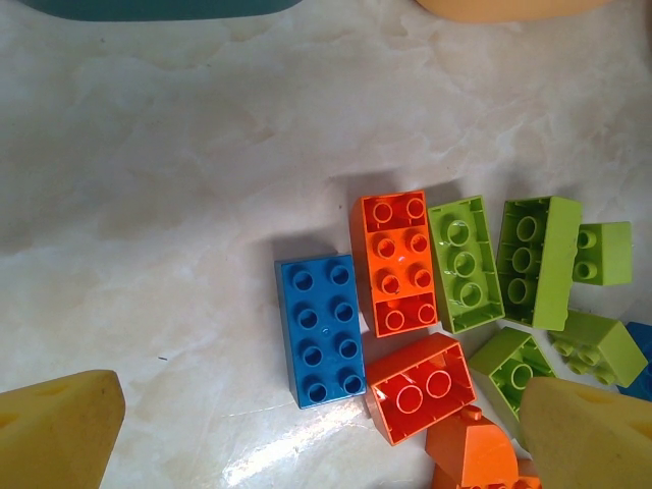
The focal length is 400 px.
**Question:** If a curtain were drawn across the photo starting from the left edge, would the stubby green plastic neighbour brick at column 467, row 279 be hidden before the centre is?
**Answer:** No.

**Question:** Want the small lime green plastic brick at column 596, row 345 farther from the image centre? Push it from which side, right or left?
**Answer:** Left.

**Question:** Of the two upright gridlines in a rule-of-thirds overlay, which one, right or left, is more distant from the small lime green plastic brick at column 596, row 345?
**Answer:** Left.

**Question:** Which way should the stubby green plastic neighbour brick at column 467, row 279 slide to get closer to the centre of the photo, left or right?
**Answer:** Left.

